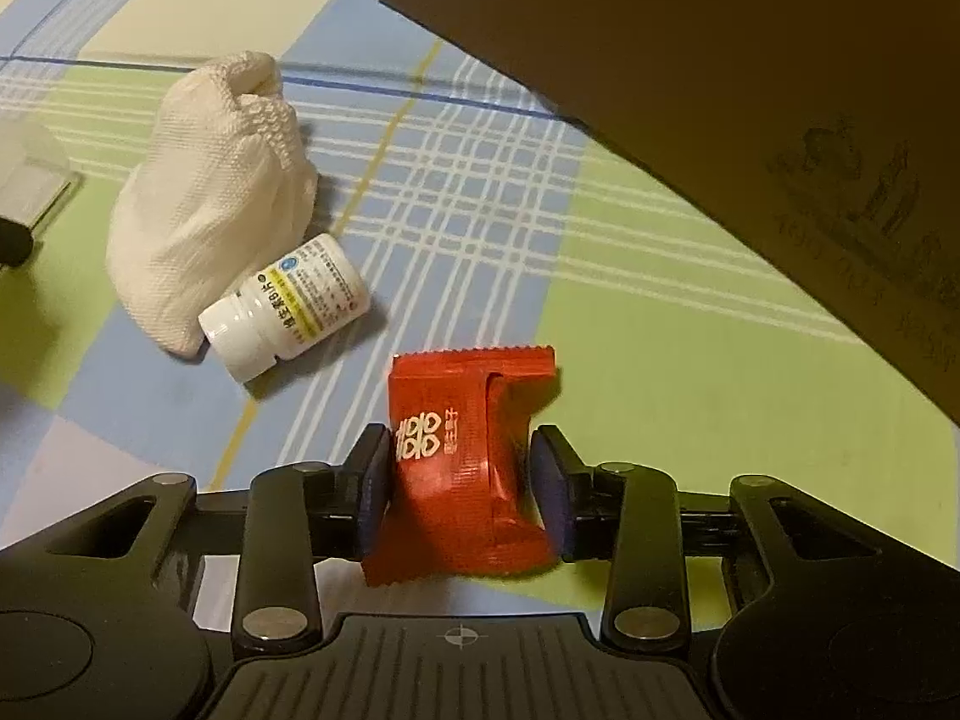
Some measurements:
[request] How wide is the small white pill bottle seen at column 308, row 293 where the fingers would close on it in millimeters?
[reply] Approx. 26mm.
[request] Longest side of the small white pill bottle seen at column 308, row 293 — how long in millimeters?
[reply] Approx. 47mm.
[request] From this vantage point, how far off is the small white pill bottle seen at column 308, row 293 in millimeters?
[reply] Approx. 175mm.
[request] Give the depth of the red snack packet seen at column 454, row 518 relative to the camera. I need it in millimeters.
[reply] Approx. 127mm.
